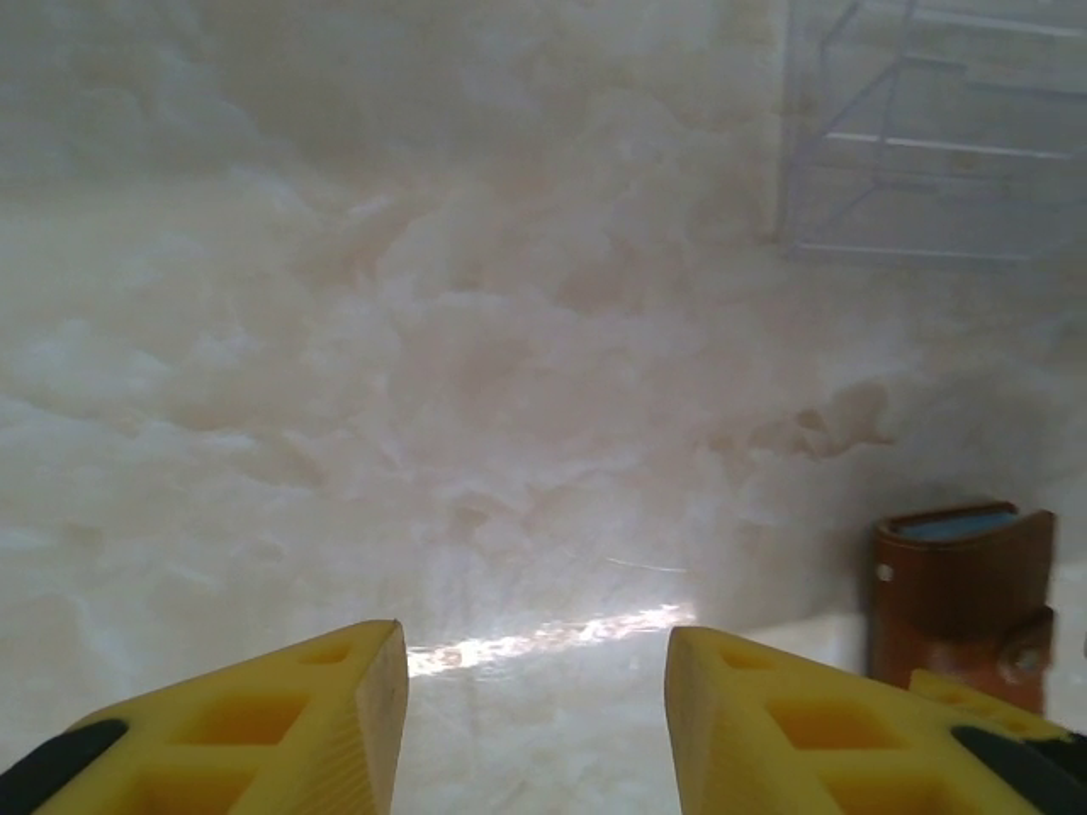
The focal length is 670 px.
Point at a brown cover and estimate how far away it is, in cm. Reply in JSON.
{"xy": [960, 610], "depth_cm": 24.5}
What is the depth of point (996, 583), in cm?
24.8
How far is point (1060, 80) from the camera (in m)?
0.255
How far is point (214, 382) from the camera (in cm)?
20.9
